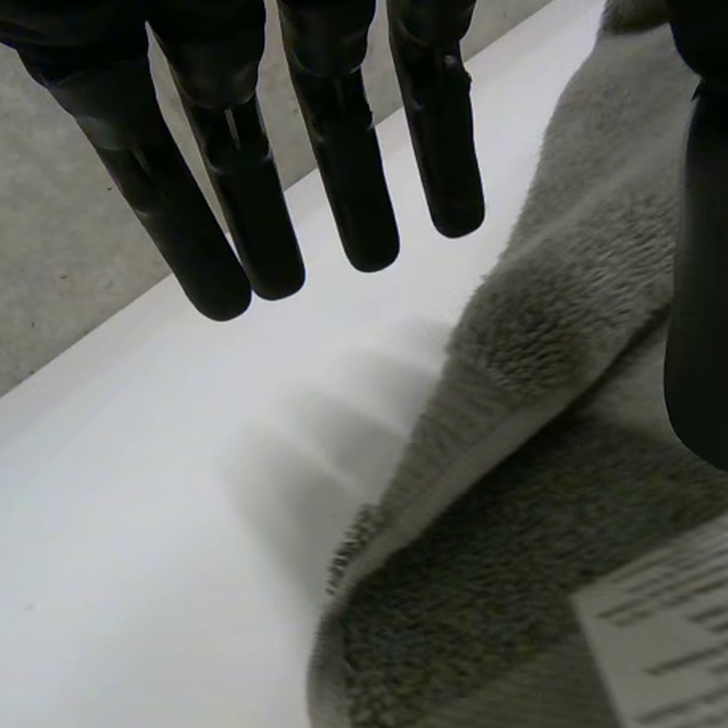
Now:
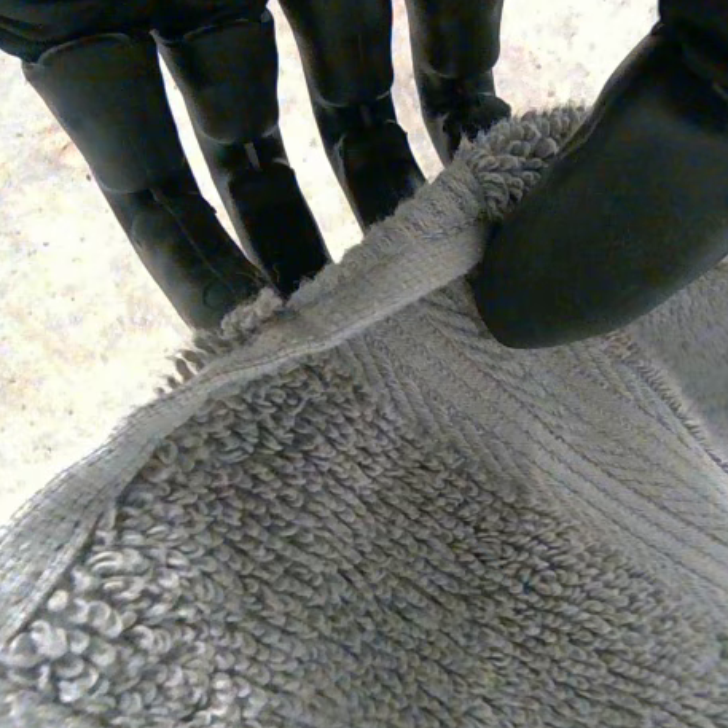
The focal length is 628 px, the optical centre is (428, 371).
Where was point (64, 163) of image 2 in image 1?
out of view
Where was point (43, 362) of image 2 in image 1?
out of view
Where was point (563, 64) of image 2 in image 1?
out of view
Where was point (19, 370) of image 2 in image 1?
out of view
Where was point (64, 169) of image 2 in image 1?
out of view
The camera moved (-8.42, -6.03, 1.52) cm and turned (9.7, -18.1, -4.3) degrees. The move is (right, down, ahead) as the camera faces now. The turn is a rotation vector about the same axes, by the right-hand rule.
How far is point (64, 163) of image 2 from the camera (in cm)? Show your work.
Same point in image 1: out of view, so can't triangulate
Estimated depth ≈ 51.2 cm
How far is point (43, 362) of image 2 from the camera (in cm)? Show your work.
Same point in image 1: out of view, so can't triangulate
Estimated depth ≈ 52.0 cm
